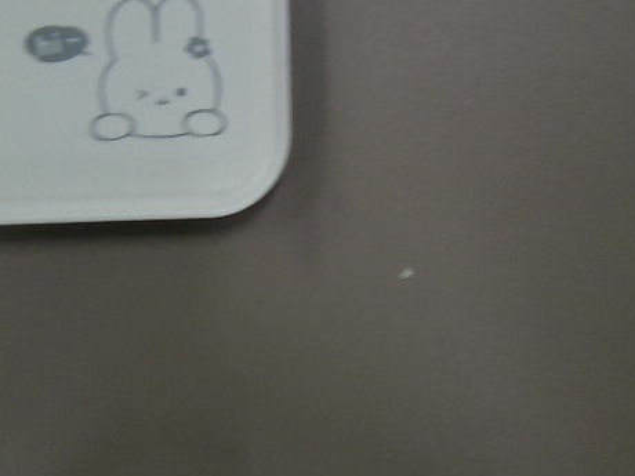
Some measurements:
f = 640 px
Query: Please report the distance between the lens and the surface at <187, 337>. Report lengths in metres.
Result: That's 0.290 m.
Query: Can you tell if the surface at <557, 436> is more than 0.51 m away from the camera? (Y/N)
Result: N.
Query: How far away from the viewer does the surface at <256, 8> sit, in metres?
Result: Roughly 0.282 m.
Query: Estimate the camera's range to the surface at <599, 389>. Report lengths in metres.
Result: Approximately 0.292 m.
